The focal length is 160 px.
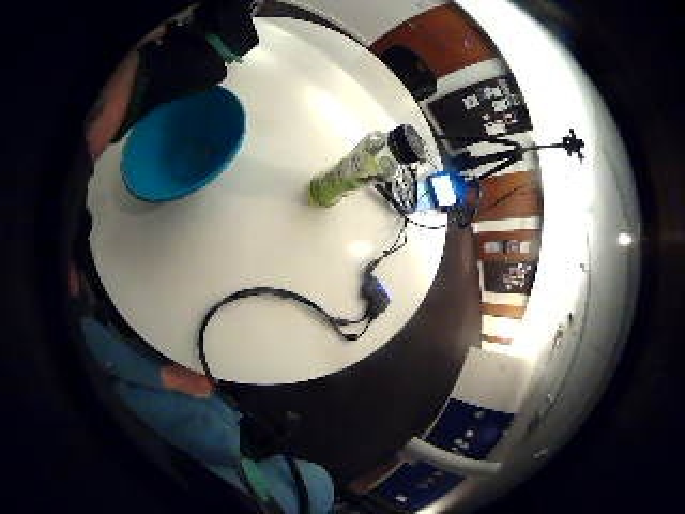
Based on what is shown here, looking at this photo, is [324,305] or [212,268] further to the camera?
[324,305]

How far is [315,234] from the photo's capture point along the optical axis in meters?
0.27

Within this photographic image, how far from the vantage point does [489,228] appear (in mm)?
3770

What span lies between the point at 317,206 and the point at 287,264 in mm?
112

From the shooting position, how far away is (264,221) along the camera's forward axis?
22.0 centimetres

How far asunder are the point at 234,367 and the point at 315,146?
1.311 ft

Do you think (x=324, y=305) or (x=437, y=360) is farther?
(x=437, y=360)

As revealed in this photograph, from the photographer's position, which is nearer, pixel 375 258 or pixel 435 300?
pixel 375 258

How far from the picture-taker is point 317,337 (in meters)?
0.26

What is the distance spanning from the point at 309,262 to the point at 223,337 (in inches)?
6.87

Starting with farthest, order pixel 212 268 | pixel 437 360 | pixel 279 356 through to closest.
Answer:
pixel 437 360 > pixel 279 356 > pixel 212 268

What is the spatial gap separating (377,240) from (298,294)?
0.21 metres

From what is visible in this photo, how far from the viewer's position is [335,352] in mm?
277

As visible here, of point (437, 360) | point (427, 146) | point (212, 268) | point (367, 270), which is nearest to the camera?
point (212, 268)

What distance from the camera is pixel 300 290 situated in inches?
9.83

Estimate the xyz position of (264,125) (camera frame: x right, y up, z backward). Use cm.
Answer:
(-14.3, 21.0, -21.3)

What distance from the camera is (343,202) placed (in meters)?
0.31

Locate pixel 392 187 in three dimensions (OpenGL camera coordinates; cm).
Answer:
(11.9, 15.9, -40.2)

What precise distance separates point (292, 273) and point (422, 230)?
0.43 meters

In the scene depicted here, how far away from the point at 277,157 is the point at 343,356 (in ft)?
1.28

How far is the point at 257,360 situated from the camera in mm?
193

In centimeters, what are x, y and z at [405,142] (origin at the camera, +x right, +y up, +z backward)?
(5.2, 9.4, -12.3)

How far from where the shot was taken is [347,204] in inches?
12.47
